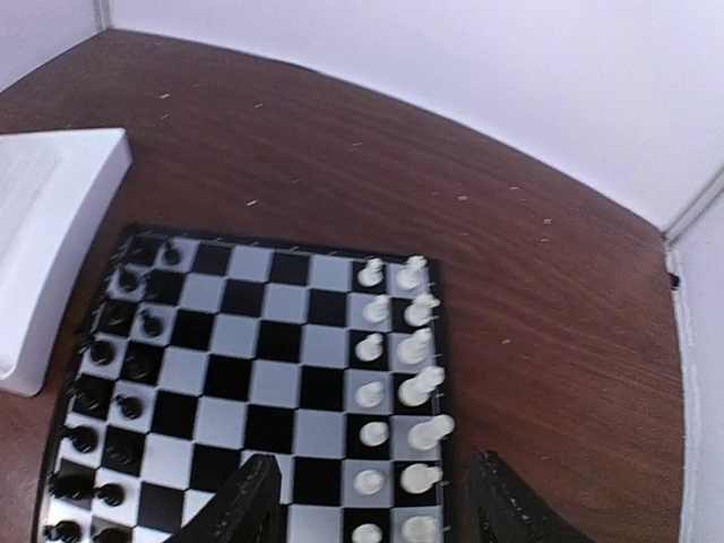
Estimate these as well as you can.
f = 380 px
The distance from the camera to the point at column 482, row 432 is 264 millimetres.
Going straight from the point at column 471, row 364 to the point at column 656, row 51 covers 464 millimetres.
The range from the camera to the point at column 528, row 355 is 312 millimetres.
The camera is separated from the point at column 191, row 242 by 294 millimetres.
The point at column 226, row 242 is at a depth of 301 millimetres.
